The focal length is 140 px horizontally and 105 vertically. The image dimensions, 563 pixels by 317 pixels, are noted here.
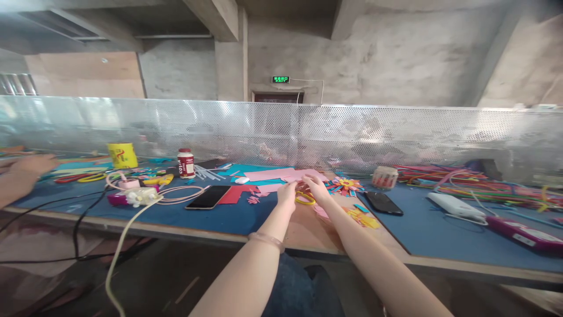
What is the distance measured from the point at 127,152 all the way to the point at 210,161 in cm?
38.8

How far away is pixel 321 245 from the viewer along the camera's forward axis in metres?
0.28

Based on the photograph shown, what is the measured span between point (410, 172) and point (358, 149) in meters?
0.29

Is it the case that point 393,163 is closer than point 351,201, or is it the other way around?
point 351,201

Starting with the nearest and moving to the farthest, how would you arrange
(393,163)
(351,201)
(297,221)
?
(297,221)
(351,201)
(393,163)

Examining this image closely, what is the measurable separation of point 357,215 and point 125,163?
1104mm

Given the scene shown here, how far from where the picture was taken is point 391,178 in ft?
1.92

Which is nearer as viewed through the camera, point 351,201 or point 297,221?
point 297,221

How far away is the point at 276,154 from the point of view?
876 mm

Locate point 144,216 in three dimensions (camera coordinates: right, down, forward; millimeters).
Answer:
(-352, 194, 349)

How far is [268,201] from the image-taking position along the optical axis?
43.9 cm

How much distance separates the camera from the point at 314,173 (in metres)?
0.73

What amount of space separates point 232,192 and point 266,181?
165mm

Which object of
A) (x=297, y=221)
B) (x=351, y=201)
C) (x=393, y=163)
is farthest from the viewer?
(x=393, y=163)

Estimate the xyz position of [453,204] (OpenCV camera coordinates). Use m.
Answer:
(0.533, 0.193, 0.435)

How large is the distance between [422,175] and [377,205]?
0.46 m

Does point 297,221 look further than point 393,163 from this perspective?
No

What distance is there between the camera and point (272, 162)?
89.8 cm

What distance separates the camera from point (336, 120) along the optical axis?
0.76 metres

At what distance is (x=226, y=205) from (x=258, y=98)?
9.551ft

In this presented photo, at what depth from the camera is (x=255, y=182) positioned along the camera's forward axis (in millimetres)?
593

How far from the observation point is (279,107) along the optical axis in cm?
77.5

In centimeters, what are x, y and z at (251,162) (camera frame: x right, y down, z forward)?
(-21.5, 4.0, 92.0)
